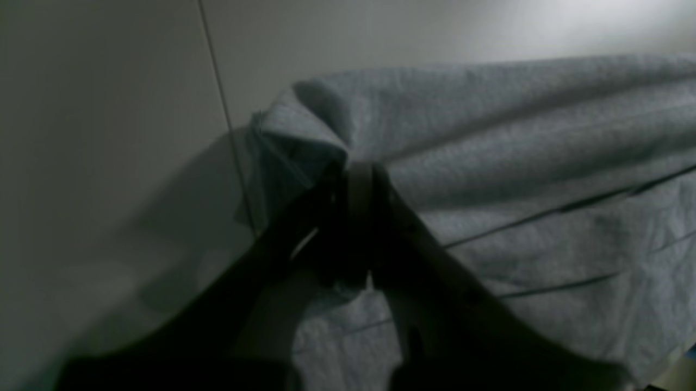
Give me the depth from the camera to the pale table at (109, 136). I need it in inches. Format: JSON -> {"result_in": 5.0}
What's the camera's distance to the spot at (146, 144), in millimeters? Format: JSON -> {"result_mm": 130}
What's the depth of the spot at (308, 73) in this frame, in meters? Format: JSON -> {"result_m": 0.142}
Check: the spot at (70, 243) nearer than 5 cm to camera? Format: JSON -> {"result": false}
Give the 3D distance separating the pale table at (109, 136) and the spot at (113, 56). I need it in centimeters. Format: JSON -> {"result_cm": 3.5}
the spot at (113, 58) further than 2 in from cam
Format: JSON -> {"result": true}
